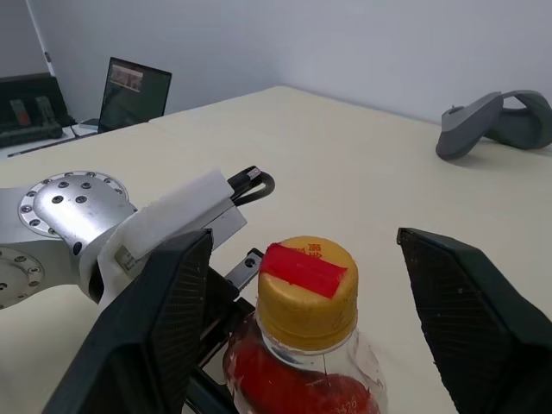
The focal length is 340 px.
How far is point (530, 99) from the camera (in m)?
0.520
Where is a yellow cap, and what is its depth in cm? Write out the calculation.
Pixel: (307, 321)
Edges: (258, 291), (356, 295)
Span in the image = sqrt((356 - 258)^2 + (295 - 291)^2) = 98 px
Physical span: about 2.9 cm
Distance from the camera = focal length * physical span / span in the image = 340 * 2.9 / 98 = 10.1 cm
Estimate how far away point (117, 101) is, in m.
0.994
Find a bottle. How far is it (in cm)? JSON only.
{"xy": [297, 358], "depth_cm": 10.3}
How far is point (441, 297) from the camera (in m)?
0.079
